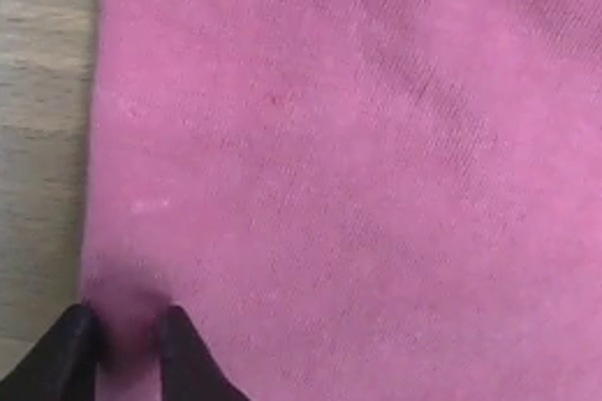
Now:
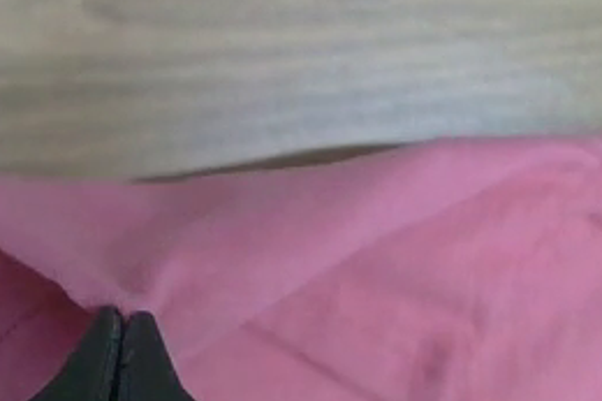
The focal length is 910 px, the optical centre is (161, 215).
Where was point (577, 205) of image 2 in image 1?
out of view
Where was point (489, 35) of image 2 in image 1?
out of view
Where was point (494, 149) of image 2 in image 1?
out of view
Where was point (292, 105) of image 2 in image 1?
out of view
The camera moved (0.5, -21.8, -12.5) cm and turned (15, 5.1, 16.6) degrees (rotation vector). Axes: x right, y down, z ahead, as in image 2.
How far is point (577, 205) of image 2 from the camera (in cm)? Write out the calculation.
In image 1: out of view, so can't triangulate
Estimated depth ≈ 27.8 cm
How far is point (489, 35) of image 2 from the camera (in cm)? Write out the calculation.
In image 1: out of view, so can't triangulate
Estimated depth ≈ 27.3 cm
